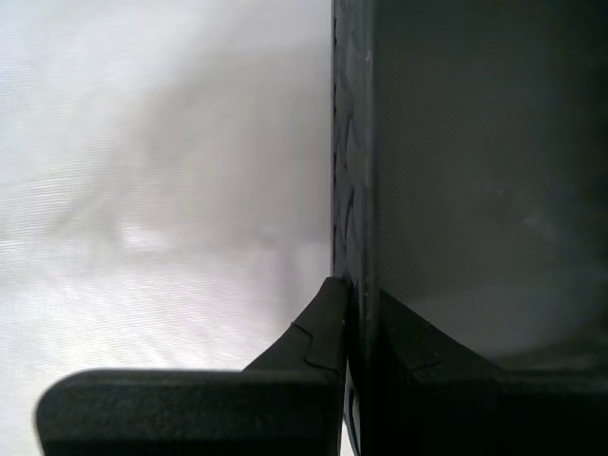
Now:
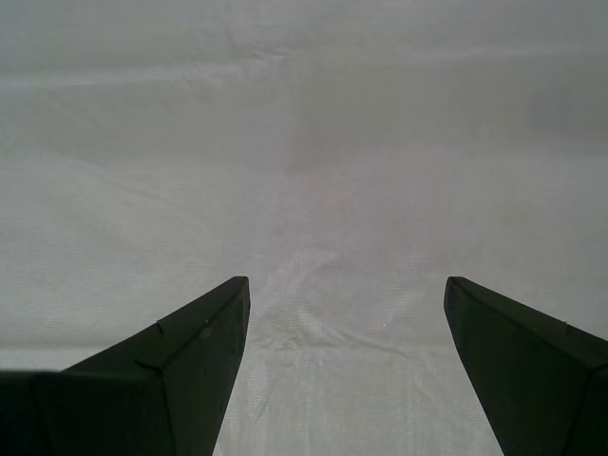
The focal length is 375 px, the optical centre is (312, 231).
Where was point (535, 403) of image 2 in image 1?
on the gripper
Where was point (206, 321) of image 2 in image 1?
on the gripper
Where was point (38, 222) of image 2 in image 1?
out of view
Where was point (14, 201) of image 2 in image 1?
out of view
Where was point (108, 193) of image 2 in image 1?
out of view
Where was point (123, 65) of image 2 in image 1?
out of view
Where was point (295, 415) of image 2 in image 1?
out of view
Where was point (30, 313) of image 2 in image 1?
out of view
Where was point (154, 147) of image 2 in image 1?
out of view
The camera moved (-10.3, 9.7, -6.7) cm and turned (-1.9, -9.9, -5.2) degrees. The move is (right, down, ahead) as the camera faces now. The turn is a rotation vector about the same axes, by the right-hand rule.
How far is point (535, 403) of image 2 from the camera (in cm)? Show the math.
Match in image 1: it moves with the camera, so can't triangulate
Depth by eye: about 7.0 cm
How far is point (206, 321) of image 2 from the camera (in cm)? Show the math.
Match in image 1: it moves with the camera, so can't triangulate
Depth by eye: about 7.5 cm
